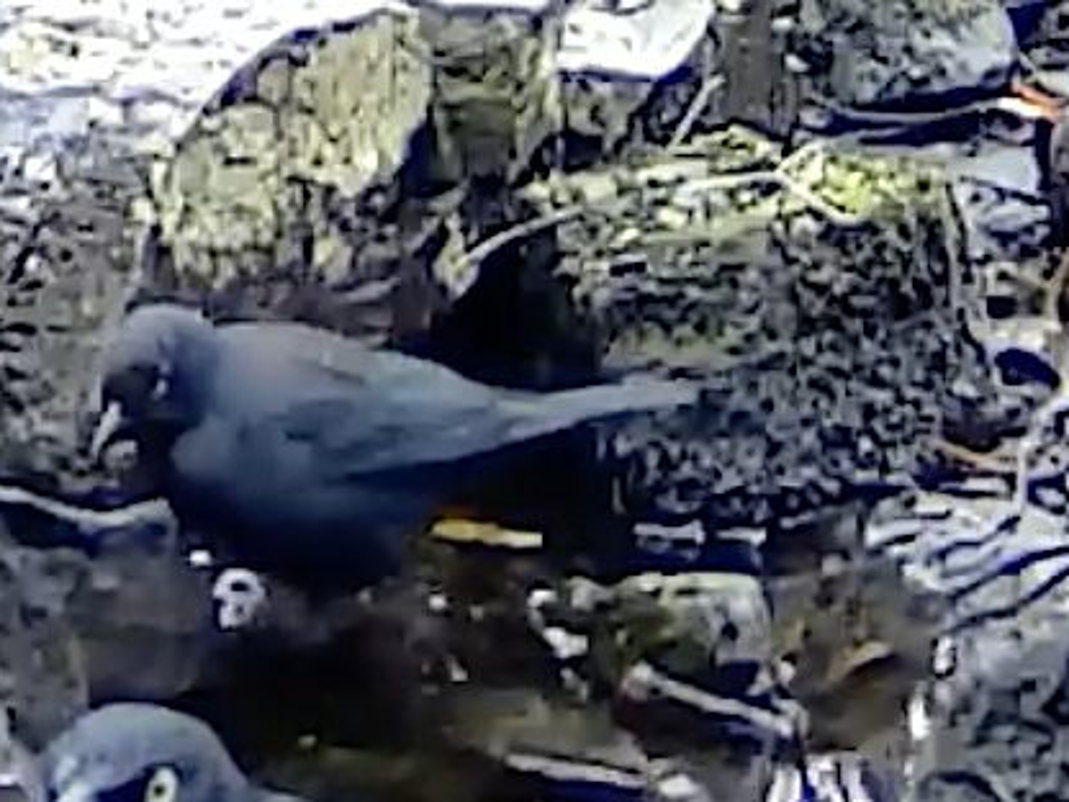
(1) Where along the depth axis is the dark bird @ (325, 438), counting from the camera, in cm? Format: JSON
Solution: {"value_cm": 160.3}
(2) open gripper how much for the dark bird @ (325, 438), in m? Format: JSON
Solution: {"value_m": 0.092}
